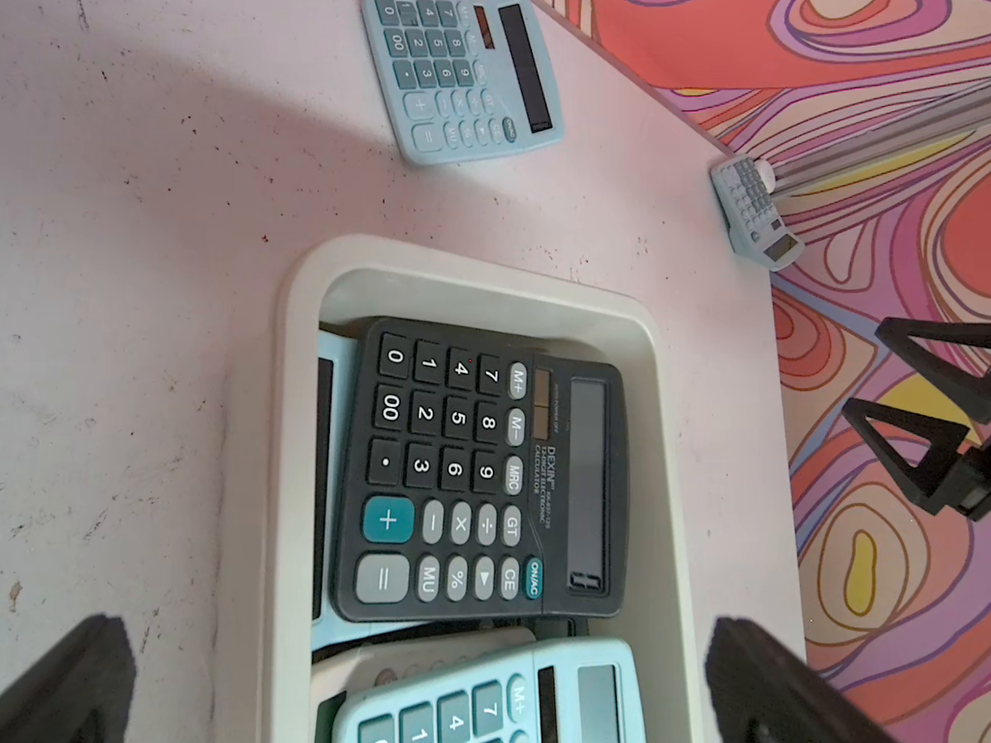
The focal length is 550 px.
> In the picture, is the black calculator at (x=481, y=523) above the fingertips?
yes
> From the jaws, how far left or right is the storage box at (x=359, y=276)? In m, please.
0.031 metres to the left
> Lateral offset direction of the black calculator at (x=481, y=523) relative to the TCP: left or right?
right
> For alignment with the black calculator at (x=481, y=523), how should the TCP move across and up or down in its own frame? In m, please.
0.015 metres to the right, 0.094 metres down
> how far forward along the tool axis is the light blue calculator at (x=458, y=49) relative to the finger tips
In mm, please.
399 millimetres
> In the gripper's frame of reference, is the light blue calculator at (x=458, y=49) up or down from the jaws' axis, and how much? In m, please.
0.082 metres up
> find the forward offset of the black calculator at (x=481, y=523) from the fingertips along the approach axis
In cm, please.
12.5 centimetres
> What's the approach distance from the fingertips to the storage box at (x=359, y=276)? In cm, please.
12.2 centimetres
